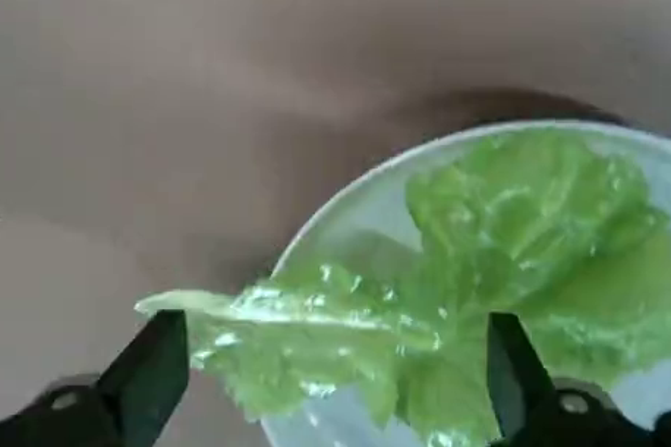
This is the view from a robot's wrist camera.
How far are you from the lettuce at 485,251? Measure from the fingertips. about 4.8 centimetres
